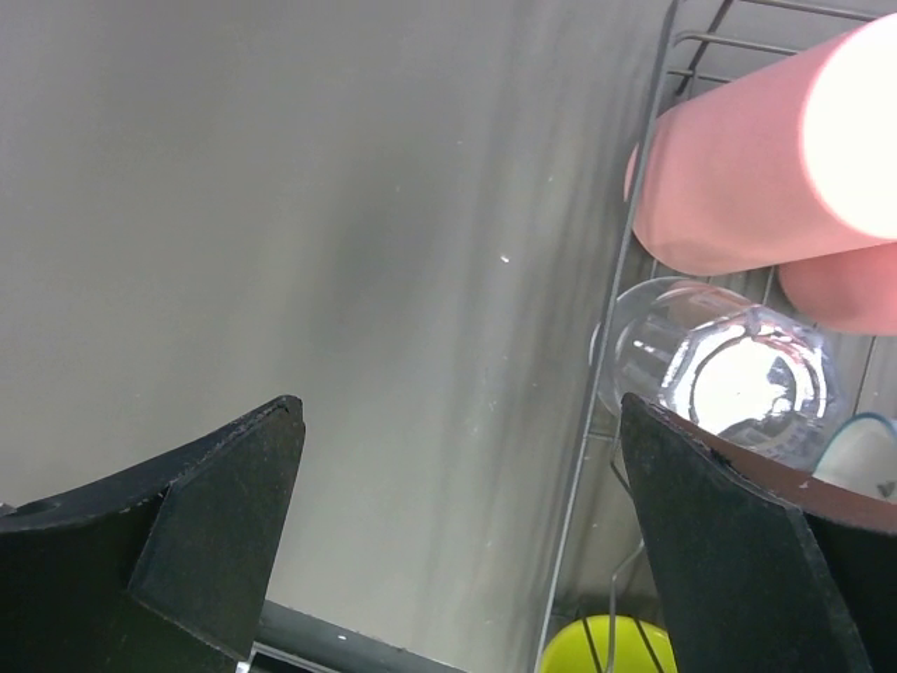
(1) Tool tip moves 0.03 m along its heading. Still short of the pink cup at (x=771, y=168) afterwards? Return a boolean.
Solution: true
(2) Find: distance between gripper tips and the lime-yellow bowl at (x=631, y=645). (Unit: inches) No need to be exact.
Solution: about 9 in
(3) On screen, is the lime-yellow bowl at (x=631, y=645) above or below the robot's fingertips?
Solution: below
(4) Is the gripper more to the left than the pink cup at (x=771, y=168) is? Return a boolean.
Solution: true
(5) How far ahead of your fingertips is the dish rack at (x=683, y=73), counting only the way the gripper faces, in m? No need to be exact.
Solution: about 0.21 m
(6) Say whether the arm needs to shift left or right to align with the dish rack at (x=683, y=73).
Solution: right
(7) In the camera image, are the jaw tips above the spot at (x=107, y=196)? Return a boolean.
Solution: false
